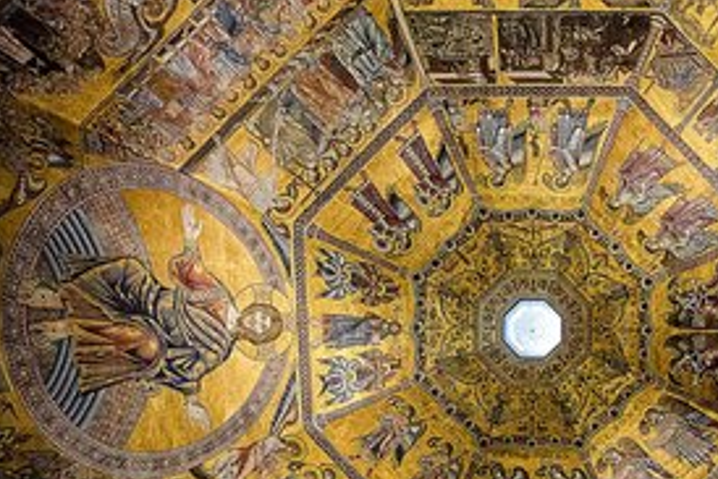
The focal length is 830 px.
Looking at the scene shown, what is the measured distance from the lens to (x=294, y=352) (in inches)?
509

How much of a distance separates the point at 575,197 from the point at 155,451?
7754 mm

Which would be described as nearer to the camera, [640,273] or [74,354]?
[74,354]

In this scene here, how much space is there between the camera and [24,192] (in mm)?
10979

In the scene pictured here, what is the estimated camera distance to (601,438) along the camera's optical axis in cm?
1407

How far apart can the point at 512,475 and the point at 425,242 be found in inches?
173

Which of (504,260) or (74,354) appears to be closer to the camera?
(74,354)

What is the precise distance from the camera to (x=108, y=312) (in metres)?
11.6

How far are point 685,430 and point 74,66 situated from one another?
10.4 m

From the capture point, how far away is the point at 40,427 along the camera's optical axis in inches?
435

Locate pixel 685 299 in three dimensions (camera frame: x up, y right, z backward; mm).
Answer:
(-995, 5545, -13439)

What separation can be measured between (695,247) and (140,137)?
854 centimetres

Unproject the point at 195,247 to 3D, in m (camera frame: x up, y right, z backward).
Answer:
(-0.15, -2.15, -12.09)

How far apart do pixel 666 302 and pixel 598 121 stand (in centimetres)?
345

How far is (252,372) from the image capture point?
1255 cm

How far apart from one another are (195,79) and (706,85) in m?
6.93

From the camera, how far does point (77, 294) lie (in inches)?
448

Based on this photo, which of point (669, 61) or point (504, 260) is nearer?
point (669, 61)

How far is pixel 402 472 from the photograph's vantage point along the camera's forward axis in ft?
45.1

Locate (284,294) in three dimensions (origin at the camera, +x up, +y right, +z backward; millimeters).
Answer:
(-848, -1053, -12826)

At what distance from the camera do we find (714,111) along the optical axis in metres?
11.7
